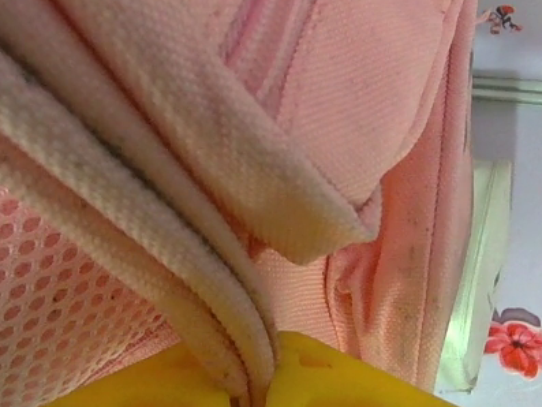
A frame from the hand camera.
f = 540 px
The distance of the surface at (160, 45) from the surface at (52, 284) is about 4.9 cm.
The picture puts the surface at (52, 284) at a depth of 8.9 cm.
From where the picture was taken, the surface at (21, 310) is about 8.8 cm away.
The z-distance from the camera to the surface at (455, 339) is 54.2 cm.
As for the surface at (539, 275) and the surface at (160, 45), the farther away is the surface at (539, 275).
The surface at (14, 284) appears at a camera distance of 8.5 cm.
